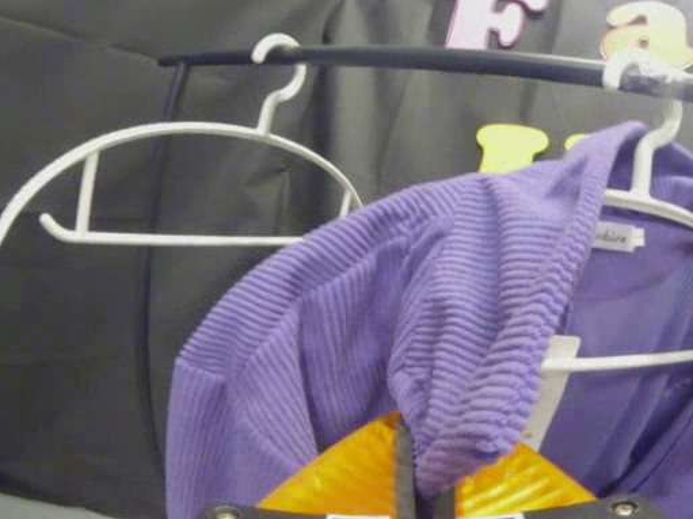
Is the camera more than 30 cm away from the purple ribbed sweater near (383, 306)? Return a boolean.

False

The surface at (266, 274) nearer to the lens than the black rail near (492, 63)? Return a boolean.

True

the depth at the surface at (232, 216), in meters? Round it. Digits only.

1.11

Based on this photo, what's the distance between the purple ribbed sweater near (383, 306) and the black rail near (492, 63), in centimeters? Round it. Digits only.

19

